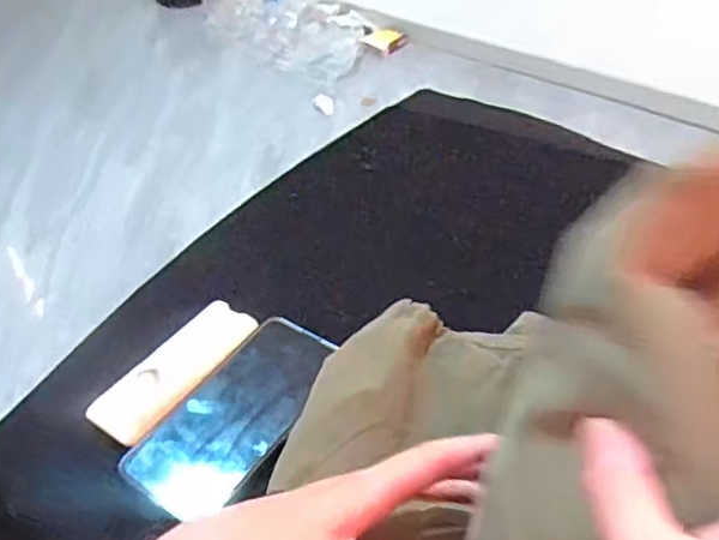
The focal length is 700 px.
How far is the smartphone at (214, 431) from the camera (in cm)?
48.5
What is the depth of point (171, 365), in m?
0.497
